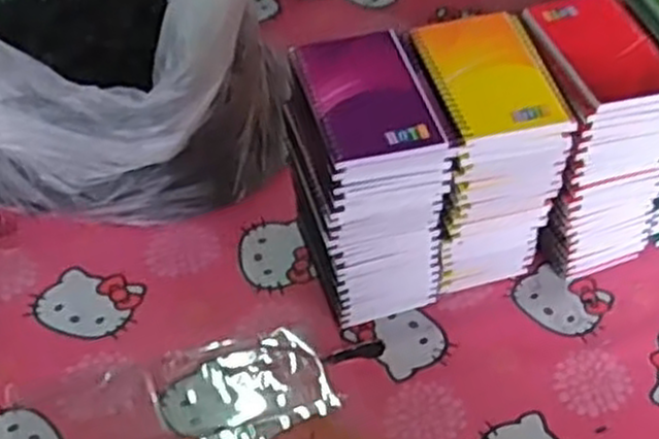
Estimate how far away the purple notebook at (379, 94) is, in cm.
57.5
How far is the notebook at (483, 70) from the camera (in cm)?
59.9
